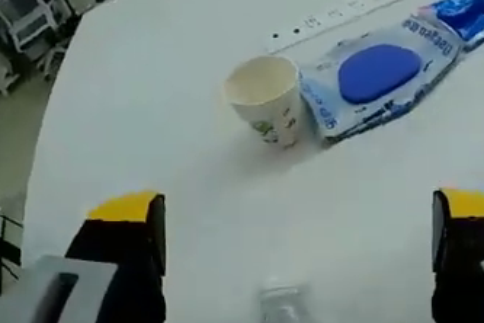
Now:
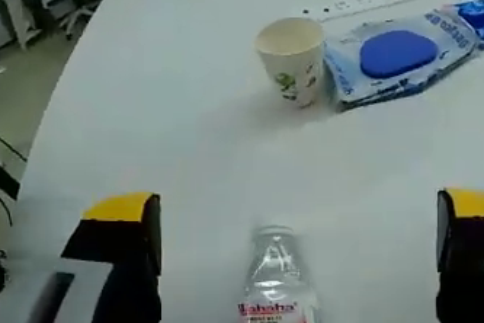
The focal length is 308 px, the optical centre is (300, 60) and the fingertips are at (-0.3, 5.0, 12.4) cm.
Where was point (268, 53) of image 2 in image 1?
[240, 104]
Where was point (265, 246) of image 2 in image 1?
[271, 310]
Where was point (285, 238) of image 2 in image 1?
[290, 299]
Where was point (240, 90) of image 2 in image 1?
[221, 132]
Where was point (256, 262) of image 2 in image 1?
out of view
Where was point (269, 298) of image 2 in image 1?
out of view
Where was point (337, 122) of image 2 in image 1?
[325, 159]
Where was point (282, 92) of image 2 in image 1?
[262, 137]
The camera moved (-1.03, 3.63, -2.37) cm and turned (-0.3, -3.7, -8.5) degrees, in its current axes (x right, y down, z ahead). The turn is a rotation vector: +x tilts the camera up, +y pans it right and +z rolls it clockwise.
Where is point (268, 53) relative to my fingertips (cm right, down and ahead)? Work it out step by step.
Same point in image 1: (240, 104)
Lens distortion: small
With the camera's turn undone = (240, 104) rotated by (0.3, 3.7, 8.5) degrees = (255, 94)
Parallax in y = 94 − 53 = 41 px
Pixels from centre = 94 − 60 = 34 px
Depth = (focal length × move down − pixels from centre × move ahead) / parallax = (308 × 3.63 − 34 × (-2.37)) / 41 = (1118.04 − (-80.58)) / 41 = 1198.62 / 41 = 29.2 cm
Right of the camera = (x − centre x) × depth / focal length = (268 − 300) × 29.2 / 308 = -3.0 cm
Down from the camera = (y − centre y) × depth / focal length = (53 − 60) × 29.2 / 308 = -0.7 cm
Offset = (right, down, depth) − fingertips = (-3.0, -0.7, 29.2) − (-0.3, 5.0, 12.4) = (-2.7, -5.7, 16.8) cm
Between the fingers? no
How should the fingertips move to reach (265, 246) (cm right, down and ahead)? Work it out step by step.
Same point in image 1: (271, 310)
Lens distortion: too large to triangulate
Depth ≈ 18.1 cm
Right of the camera ≈ -2.4 cm
Down from the camera ≈ 12.6 cm
Offset = (right, down, depth) − fingertips = (-2.4, 12.6, 18.1) − (-0.3, 5.0, 12.4) = (-2.1, 7.6, 5.7) cm
Between the fingers? no
